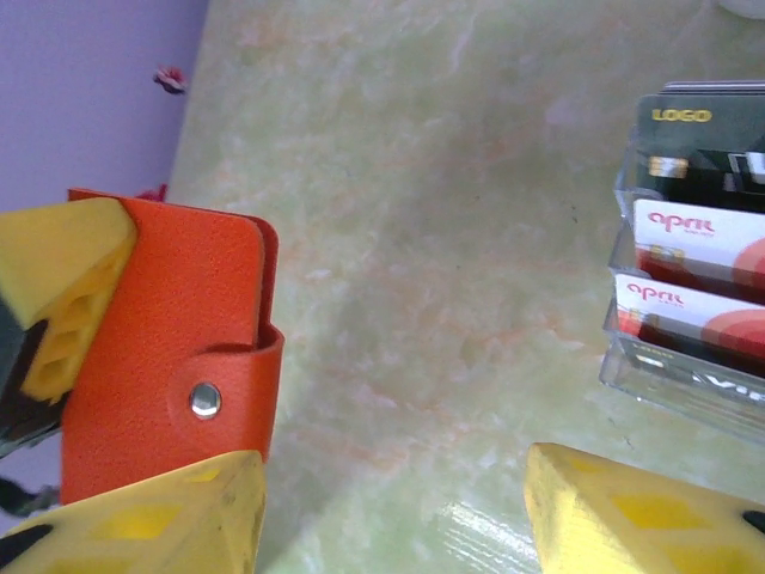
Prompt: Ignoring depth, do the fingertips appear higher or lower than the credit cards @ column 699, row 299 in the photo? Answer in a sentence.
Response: In the photo, the fingertips appear lower than the credit cards @ column 699, row 299.

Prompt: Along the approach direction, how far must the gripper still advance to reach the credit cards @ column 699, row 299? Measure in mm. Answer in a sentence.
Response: That'd be 81 mm.

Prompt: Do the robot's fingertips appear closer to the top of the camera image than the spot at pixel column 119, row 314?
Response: No.

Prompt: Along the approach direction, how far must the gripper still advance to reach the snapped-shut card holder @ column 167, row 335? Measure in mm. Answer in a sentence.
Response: That'd be 50 mm.

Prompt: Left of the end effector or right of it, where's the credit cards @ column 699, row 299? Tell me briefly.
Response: From what I can see, right.

